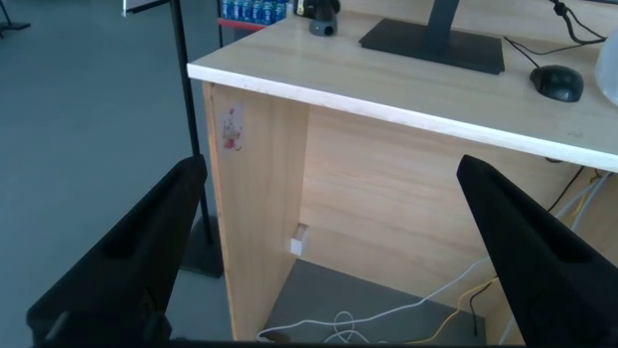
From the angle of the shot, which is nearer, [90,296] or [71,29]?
[90,296]

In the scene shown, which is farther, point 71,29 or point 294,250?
point 71,29

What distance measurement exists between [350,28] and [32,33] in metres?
3.493

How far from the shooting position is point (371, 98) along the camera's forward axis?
359 millimetres

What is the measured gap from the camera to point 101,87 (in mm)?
2088

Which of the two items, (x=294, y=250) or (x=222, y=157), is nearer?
(x=222, y=157)

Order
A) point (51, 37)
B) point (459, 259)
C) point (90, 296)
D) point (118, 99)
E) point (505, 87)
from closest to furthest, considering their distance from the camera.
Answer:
point (90, 296) < point (505, 87) < point (459, 259) < point (118, 99) < point (51, 37)

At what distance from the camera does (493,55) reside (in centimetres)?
49.9

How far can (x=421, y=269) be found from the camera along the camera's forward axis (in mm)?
1051

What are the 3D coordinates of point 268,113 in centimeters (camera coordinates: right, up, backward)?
(-7.9, 11.2, -60.2)

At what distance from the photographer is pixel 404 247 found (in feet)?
3.361

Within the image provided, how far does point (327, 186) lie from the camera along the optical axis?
3.213 feet

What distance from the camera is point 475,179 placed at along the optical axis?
11.5cm

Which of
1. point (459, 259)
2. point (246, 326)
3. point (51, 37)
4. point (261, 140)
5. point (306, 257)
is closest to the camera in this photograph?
point (261, 140)

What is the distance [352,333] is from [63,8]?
13.462 feet

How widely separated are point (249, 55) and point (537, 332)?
1.430ft

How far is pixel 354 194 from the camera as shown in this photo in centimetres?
96.9

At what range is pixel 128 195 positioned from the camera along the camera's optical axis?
1.455 meters

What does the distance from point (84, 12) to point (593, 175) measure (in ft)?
13.369

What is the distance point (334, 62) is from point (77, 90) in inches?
89.13

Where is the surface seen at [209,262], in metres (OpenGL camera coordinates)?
(-0.362, -0.319, -1.135)

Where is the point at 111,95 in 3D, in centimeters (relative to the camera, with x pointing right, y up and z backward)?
(-126.7, 49.8, -202.5)

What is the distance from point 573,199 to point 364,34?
62.7 centimetres
